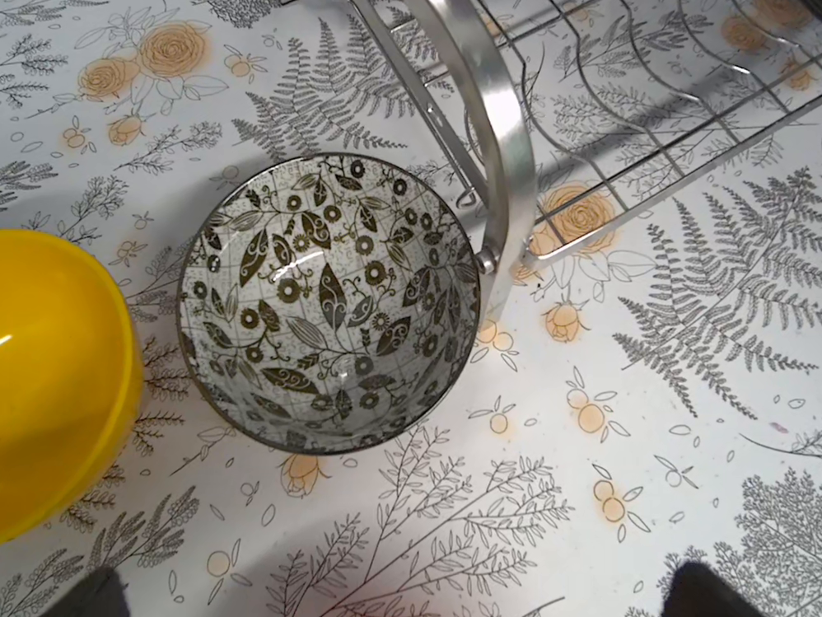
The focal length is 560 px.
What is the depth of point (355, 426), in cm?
22.3
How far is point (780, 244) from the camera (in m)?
0.298
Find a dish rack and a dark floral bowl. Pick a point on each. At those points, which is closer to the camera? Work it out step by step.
Dish rack: at (593, 81), depth ≈ 33.6 cm
Dark floral bowl: at (329, 293), depth ≈ 26.7 cm
Compare the depths: 26.7 < 33.6
Closer to the camera: dark floral bowl
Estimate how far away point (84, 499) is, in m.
0.238
